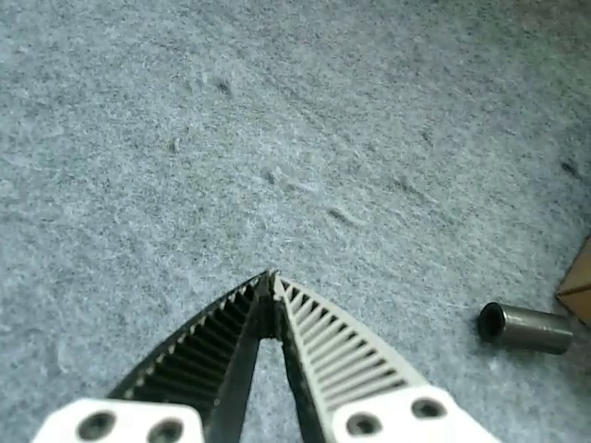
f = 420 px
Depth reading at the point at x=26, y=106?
181 millimeters.
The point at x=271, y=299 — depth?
120 millimeters.
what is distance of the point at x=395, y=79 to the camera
239 millimeters.
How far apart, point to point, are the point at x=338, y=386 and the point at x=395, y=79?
197 millimeters.
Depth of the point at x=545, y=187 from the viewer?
232 millimeters.
